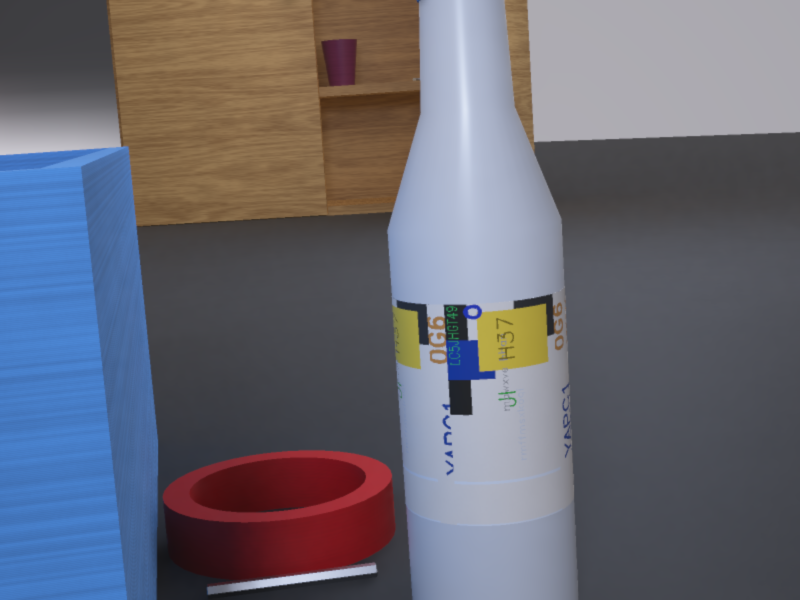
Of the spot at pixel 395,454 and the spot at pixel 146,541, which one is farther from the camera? the spot at pixel 395,454
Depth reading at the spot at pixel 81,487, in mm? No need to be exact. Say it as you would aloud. two hundred seventy-eight millimetres
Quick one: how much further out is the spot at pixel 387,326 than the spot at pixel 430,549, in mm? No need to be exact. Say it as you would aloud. six hundred six millimetres
